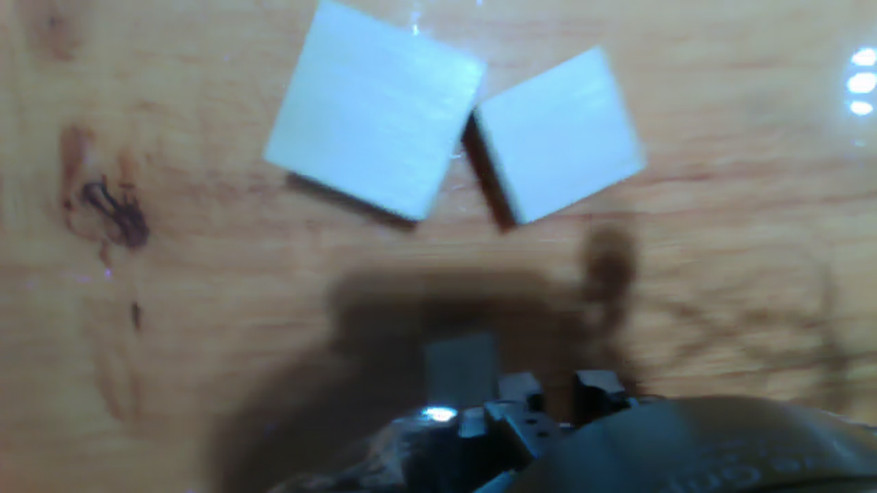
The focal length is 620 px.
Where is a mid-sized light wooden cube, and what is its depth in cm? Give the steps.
Location: (378, 102)
Edge pixels: (292, 79), (457, 144)
Size in the image = √((457 - 292)² + (144 - 79)²) = 177 px
Actual size ≈ 6.0 cm
Distance = focal length × actual size / size in the image = 620 × 6.0 / 177 = 21.0 cm
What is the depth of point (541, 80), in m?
0.227
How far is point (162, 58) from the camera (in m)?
0.262
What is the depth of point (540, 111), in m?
0.228
